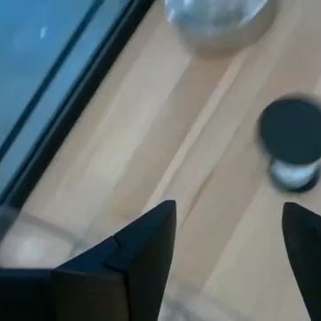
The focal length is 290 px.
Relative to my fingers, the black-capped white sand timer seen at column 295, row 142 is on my right.
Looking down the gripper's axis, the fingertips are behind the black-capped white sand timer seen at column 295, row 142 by 0.072 metres.
